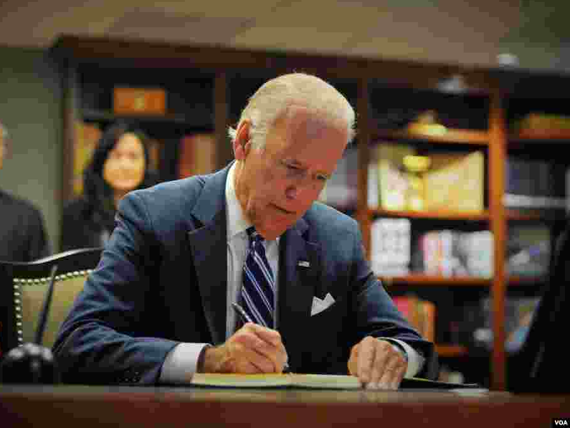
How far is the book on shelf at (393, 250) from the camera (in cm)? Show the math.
Opposite edges: (390, 218), (390, 276)
Actual size ≈ 38.9 cm
Size in pixels = 276 − 218 = 58 px
Focal length ≈ 890 px
Distance from the camera = focal length × actual size ÷ size in pixels = 890 × 38.9 ÷ 58 = 596.9 cm
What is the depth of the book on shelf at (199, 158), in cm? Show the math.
Opposite edges: (197, 133), (197, 174)
Actual size ≈ 25.7 cm
Size in pixels = 174 − 133 = 41 px
Distance from the camera = focal length × actual size ÷ size in pixels = 890 × 25.7 ÷ 41 = 557.9 cm
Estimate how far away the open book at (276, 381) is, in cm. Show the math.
Opposite edges: (192, 379), (359, 381)
Actual size ≈ 24.4 cm
Size in pixels = √((359 − 192)² + (381 − 379)²) = 167 px
Distance from the camera = focal length × actual size ÷ size in pixels = 890 × 24.4 ÷ 167 = 130.0 cm
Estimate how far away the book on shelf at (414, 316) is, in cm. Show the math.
Opposite edges: (393, 297), (435, 340)
Actual size ≈ 40.5 cm
Size in pixels = √((435 − 393)² + (340 − 297)²) = 60 px
Distance from the camera = focal length × actual size ÷ size in pixels = 890 × 40.5 ÷ 60 = 600.8 cm
